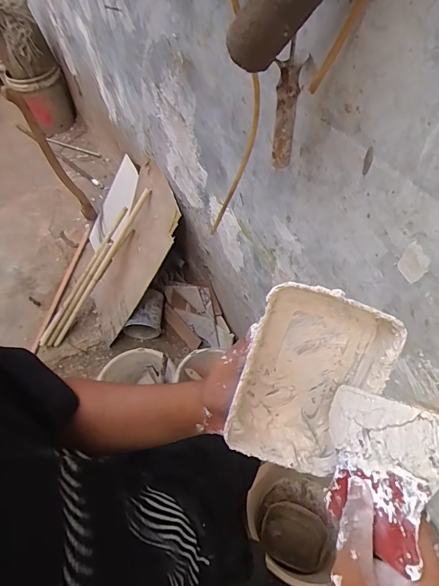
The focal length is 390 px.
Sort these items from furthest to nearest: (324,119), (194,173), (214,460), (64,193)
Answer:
(64,193) → (194,173) → (214,460) → (324,119)

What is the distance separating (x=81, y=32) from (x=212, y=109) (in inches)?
51.04

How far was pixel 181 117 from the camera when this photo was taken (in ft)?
3.438

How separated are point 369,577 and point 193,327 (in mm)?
1428

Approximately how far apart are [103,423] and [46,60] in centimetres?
260.9

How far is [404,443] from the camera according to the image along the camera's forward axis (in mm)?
270

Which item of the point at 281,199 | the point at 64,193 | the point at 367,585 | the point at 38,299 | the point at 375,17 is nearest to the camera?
the point at 367,585

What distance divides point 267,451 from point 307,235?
1.479 ft

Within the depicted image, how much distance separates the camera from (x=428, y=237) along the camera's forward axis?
0.468 meters

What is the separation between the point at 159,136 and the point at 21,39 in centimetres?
151.8

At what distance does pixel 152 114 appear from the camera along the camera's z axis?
4.199ft

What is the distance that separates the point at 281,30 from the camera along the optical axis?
42.1cm

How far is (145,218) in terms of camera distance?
1.543m

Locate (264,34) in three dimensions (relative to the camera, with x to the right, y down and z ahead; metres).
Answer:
(0.050, -0.288, 0.430)

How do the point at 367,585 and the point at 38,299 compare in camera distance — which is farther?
the point at 38,299

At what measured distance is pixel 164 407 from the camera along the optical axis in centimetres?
40.2

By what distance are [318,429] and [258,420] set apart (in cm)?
6.1

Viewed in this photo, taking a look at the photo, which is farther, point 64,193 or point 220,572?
point 64,193

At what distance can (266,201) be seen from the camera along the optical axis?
82.3 cm

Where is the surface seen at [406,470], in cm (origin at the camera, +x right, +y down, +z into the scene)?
(12.8, 12.2, 26.5)

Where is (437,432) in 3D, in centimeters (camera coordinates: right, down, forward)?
(14.2, 9.1, 25.1)

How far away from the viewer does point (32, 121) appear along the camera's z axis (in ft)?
4.802

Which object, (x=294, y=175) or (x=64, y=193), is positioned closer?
(x=294, y=175)
